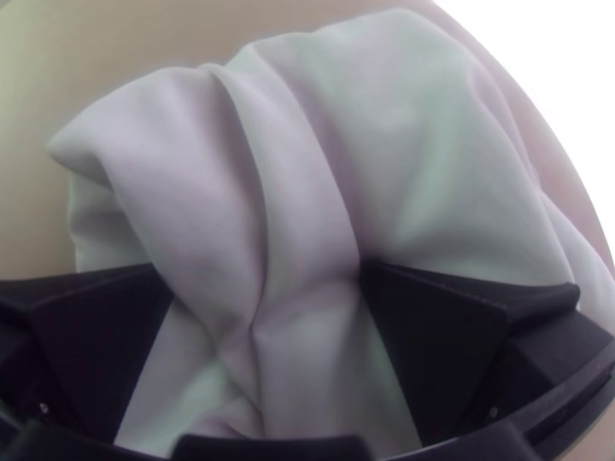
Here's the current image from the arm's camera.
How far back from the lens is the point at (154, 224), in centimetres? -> approximately 7 cm
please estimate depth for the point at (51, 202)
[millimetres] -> approximately 98 mm
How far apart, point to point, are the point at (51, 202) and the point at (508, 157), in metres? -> approximately 0.19 m
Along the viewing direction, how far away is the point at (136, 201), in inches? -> approximately 3 in
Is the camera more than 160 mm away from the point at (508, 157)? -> nope
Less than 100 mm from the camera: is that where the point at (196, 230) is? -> yep
